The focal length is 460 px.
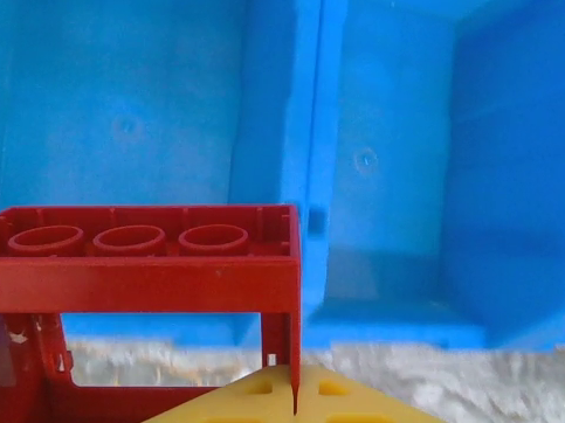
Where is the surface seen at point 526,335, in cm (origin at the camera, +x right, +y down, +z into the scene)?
(13.3, 6.8, 24.6)

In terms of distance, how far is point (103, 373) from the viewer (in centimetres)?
26.3

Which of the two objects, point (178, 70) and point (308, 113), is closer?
point (308, 113)

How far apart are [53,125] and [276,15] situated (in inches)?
5.47

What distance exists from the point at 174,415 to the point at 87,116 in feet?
0.75

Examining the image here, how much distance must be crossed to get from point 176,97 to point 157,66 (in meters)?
0.02

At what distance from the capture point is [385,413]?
0.226 feet

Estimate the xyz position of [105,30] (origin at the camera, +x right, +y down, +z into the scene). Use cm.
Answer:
(-10.1, -10.3, 26.4)

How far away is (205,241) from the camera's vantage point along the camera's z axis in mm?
95

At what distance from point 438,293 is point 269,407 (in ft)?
0.89

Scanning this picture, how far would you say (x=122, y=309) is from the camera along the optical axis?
0.08 metres

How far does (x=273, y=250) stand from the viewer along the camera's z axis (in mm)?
99

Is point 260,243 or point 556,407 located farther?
point 556,407

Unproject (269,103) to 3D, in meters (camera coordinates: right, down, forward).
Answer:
(-0.006, -0.049, 0.209)

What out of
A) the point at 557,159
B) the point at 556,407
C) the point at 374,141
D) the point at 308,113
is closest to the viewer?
the point at 308,113

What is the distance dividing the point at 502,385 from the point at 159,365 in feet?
0.82

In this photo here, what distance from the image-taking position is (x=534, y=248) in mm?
244

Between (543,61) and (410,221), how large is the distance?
0.409ft

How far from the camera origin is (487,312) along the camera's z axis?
27.0 cm

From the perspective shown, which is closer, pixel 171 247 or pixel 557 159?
pixel 171 247

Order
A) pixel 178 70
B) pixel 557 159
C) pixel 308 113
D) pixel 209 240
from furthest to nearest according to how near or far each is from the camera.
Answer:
1. pixel 178 70
2. pixel 557 159
3. pixel 308 113
4. pixel 209 240

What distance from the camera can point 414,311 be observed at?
0.949 ft

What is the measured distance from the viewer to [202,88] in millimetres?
278
